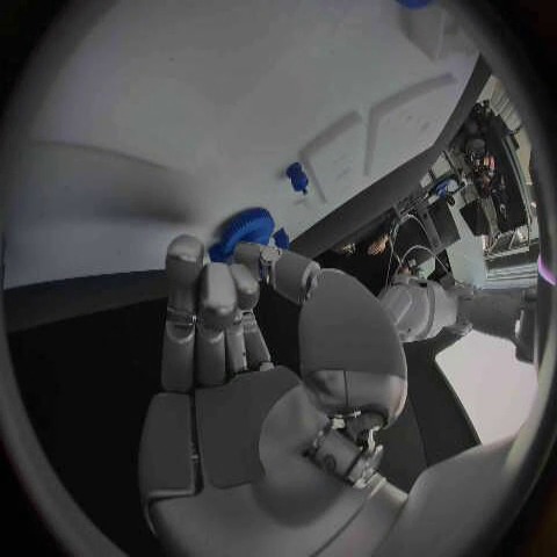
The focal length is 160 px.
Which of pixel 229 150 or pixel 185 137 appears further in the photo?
pixel 229 150

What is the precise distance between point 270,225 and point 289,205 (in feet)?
0.107

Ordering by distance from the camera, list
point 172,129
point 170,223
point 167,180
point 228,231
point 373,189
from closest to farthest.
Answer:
point 172,129
point 167,180
point 170,223
point 228,231
point 373,189

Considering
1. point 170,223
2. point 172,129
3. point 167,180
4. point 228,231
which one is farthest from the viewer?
point 228,231

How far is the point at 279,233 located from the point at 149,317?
0.472 m

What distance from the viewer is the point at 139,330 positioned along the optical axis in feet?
1.182

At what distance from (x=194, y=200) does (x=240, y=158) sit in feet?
0.130

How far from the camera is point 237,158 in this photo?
84 mm

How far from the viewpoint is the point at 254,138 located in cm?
7.6

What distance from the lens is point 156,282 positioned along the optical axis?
18.0cm

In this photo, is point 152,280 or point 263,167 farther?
point 152,280

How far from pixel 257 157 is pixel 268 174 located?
22 mm

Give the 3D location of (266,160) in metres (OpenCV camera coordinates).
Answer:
(-0.005, -0.065, 0.096)

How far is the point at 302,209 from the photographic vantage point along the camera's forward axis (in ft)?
0.627

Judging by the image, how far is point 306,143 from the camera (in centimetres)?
9.6

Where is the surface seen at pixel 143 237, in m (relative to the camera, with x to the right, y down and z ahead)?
(-0.100, -0.025, 0.093)

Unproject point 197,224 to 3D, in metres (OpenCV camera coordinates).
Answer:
(-0.065, -0.037, 0.121)

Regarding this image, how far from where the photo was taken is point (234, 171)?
3.63 inches

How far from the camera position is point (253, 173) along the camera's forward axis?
0.336 feet

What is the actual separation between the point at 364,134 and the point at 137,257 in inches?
8.40

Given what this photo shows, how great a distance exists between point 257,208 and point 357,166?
0.117m

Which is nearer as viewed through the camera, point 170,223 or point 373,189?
point 170,223

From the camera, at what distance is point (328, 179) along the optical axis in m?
0.141
